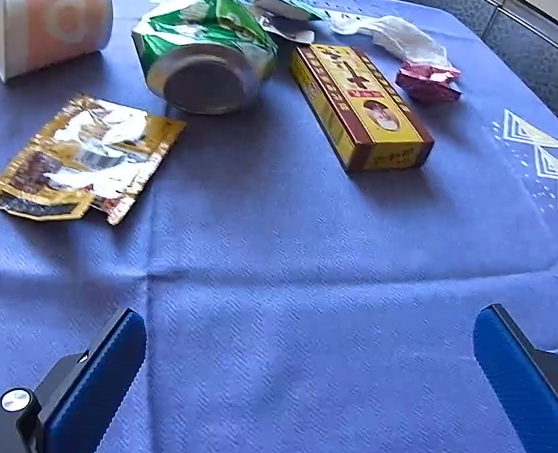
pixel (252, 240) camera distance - 20cm
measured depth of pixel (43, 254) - 17cm
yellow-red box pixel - (359, 107)
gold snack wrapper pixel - (84, 161)
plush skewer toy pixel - can't see any plush skewer toy
